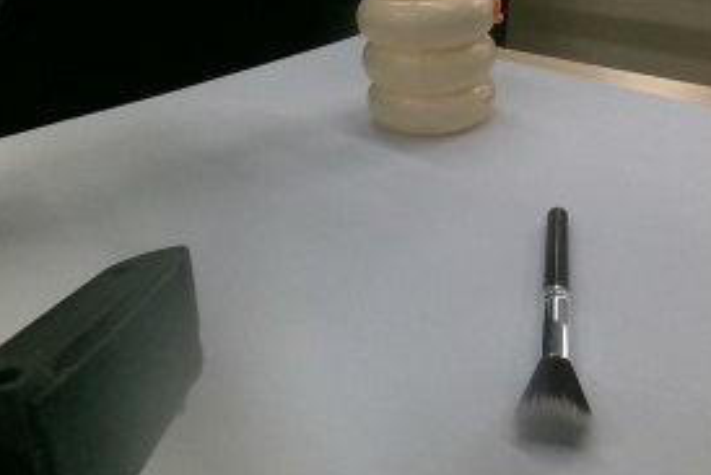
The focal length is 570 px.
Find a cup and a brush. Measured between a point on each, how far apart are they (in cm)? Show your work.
Cup: at (429, 58), depth ≈ 39.4 cm
Brush: at (554, 307), depth ≈ 24.3 cm
Gap in the image plane ≈ 16.1 cm
Depth gap = 39.4 - 24.3 = 15.1 cm
Straight-line distance = sqrt(gap in the image plane^2 + depth gap^2) = sqrt(16.1^2 + 15.1^2) = 22.1 cm
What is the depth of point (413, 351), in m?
0.24
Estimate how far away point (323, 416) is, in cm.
21.5
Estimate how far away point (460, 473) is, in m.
0.19
